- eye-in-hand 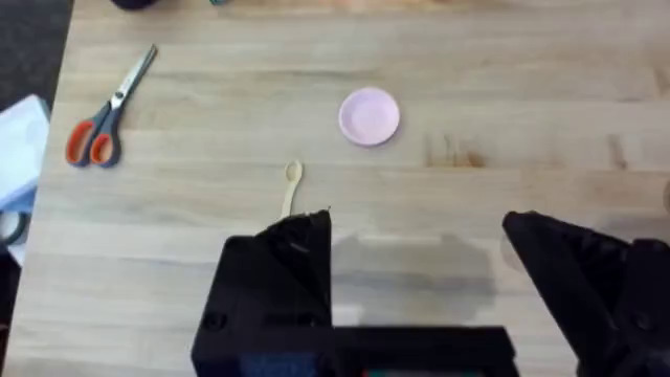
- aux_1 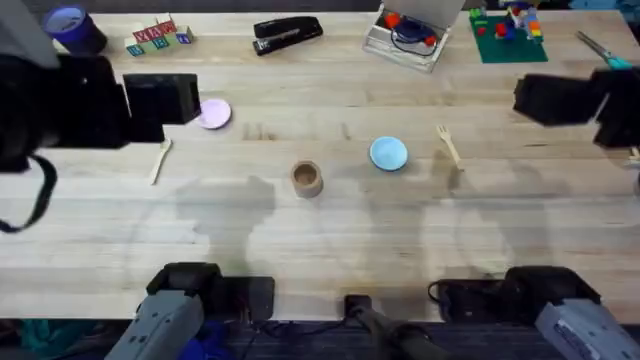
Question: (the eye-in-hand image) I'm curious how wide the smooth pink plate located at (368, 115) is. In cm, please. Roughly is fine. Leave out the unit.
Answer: 8

